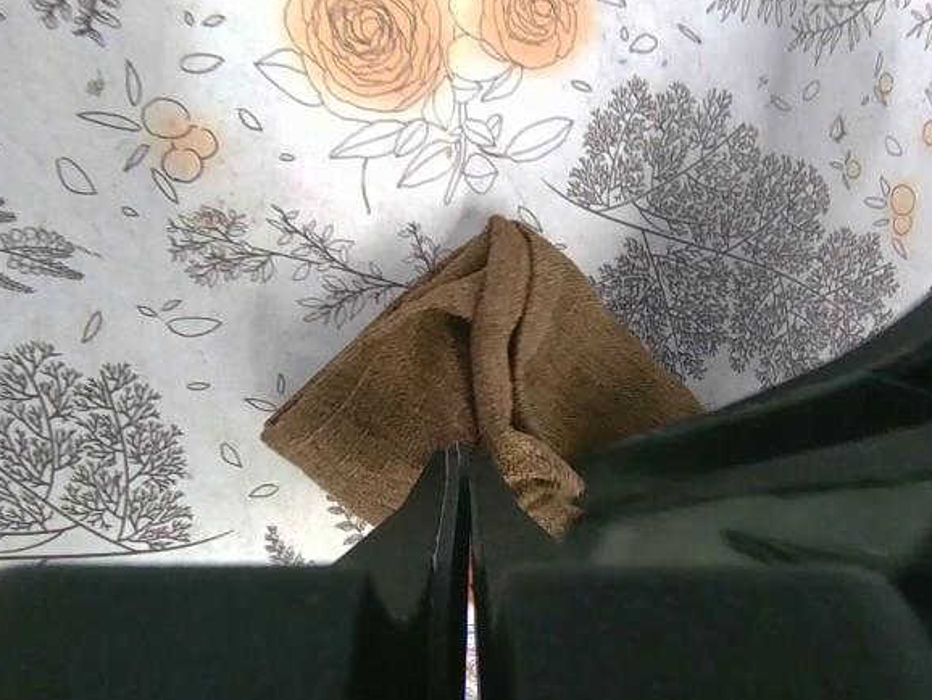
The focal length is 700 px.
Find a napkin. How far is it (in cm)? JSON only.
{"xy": [497, 341], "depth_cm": 15.4}
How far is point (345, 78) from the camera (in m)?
0.16
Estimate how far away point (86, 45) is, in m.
0.14
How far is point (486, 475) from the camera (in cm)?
12.3
